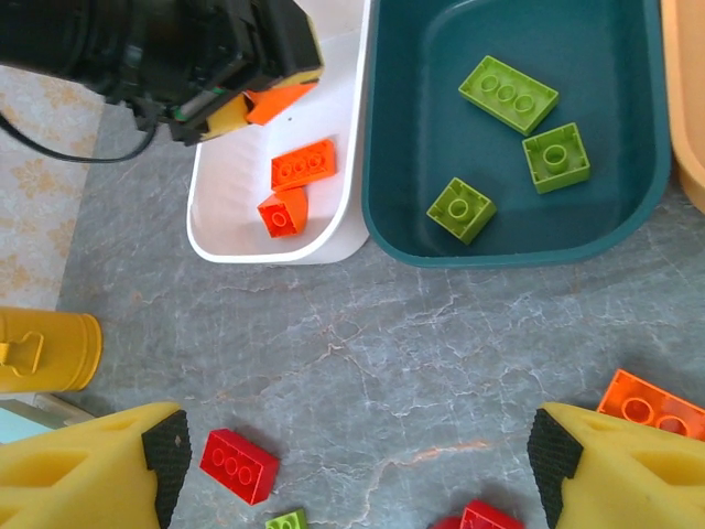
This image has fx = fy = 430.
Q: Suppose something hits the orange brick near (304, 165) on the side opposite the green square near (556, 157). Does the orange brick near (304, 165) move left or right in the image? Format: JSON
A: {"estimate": "right"}
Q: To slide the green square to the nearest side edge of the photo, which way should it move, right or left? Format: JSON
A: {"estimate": "right"}
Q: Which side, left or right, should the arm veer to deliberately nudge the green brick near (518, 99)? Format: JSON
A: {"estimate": "right"}
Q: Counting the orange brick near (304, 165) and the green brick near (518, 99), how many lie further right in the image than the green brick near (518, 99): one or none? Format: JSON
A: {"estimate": "none"}
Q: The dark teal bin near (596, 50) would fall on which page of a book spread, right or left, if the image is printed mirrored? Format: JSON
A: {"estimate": "left"}
